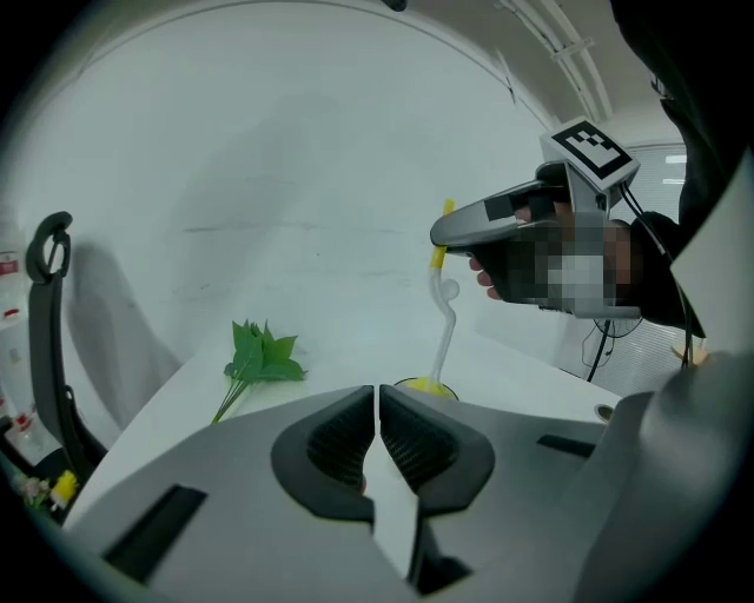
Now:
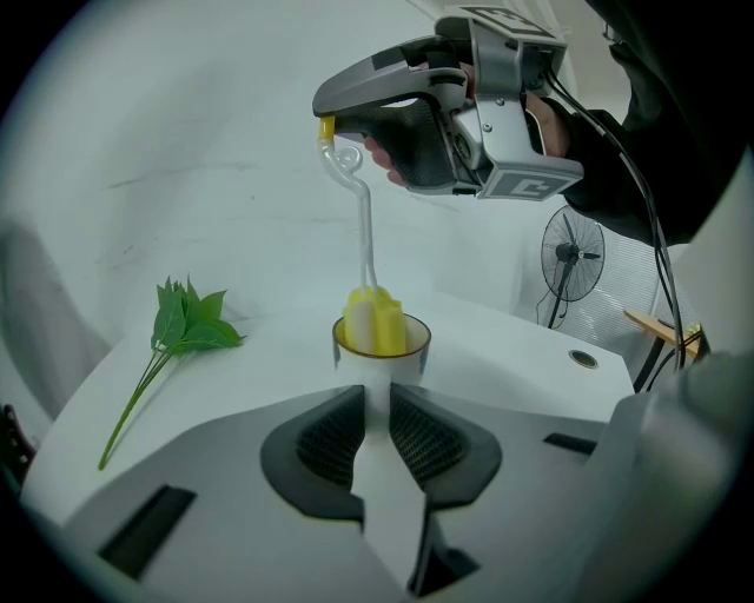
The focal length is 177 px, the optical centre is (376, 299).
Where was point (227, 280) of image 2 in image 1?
[293, 322]
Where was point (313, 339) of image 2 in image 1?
[366, 381]
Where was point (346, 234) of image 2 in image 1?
[399, 286]
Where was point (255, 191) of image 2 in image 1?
[321, 248]
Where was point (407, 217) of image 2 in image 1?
[454, 266]
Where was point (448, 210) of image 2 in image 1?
hidden
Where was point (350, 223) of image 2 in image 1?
[402, 275]
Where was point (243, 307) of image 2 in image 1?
[306, 344]
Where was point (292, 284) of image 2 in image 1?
[349, 327]
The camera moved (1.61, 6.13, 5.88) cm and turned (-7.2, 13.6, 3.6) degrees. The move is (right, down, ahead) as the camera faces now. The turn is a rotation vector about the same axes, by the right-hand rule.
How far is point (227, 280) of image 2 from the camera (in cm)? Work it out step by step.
Match in image 1: (293, 322)
Lens distortion: too large to triangulate
Estimated depth ≈ 30.6 cm
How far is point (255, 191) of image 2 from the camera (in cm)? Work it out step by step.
Match in image 1: (321, 248)
Lens distortion: too large to triangulate
Estimated depth ≈ 28.7 cm
